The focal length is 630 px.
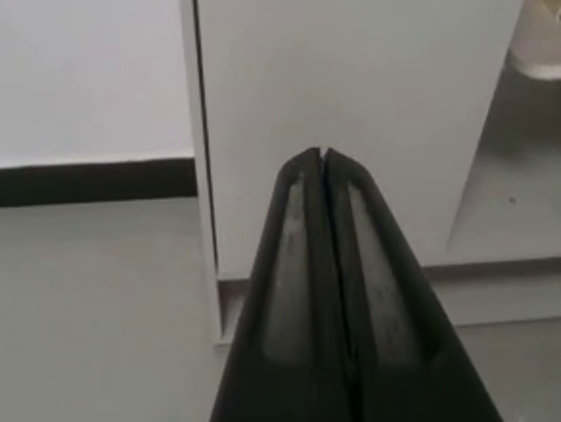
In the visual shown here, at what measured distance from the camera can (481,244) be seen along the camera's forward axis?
1.990ft

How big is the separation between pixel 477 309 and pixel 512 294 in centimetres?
4.7

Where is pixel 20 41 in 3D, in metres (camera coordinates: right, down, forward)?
(-0.261, -0.169, 0.615)

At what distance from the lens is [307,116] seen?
44.3cm

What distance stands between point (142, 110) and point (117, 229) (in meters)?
0.149

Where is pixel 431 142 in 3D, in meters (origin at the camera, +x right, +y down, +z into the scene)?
(0.115, -0.052, 0.478)

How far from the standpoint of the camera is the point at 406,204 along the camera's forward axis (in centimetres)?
52.4

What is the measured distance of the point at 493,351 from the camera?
67.1 cm

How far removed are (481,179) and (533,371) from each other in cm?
20.7

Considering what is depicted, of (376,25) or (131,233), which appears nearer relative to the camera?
(376,25)

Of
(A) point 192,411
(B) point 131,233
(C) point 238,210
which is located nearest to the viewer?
(C) point 238,210

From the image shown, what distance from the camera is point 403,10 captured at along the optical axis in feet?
1.293

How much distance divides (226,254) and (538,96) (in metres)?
0.428

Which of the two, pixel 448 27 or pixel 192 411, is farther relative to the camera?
pixel 192 411

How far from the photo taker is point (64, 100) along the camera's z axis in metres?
0.665

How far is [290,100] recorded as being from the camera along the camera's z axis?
43.3 cm

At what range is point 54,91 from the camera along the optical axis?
2.154ft

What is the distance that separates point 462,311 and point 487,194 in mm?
133

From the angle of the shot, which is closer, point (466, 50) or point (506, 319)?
point (466, 50)

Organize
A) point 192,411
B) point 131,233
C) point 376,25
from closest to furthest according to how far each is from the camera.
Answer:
point 376,25, point 192,411, point 131,233

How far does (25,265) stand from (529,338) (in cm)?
56.6

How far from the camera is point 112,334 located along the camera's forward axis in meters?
0.659

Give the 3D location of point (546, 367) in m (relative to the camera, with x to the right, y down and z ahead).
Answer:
(0.279, 0.164, 0.662)
